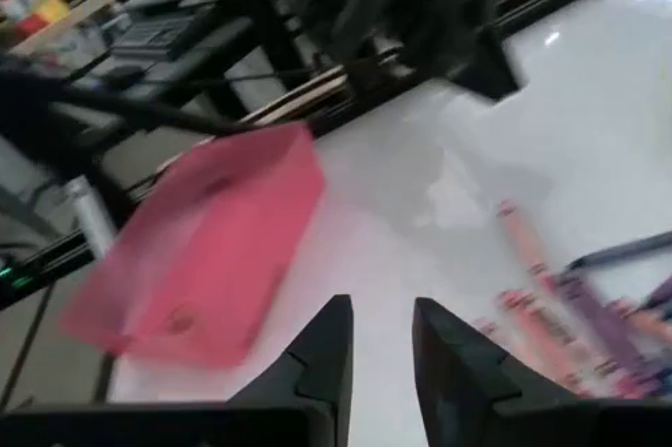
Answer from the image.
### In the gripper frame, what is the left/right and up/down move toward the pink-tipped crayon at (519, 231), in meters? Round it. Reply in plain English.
The in-plane displacement from the gripper axis to the pink-tipped crayon at (519, 231) amounts to 0.13m to the right and 0.06m down.

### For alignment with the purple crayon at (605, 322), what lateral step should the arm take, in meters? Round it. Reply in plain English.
The left-right offset of the purple crayon at (605, 322) with respect to the end effector is 0.16m to the right.

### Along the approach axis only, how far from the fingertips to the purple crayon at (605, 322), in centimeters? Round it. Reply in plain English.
For the fingertips to be even with the purple crayon at (605, 322), the arm must advance 15cm.

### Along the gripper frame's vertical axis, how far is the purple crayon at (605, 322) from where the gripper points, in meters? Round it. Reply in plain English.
In gripper coordinates, the vertical correction needed to align with the purple crayon at (605, 322) is 0.09m down.

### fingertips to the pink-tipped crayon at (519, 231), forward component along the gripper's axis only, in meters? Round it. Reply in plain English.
In the gripper's forward direction, the gap from the tips to the pink-tipped crayon at (519, 231) measures 0.24m.

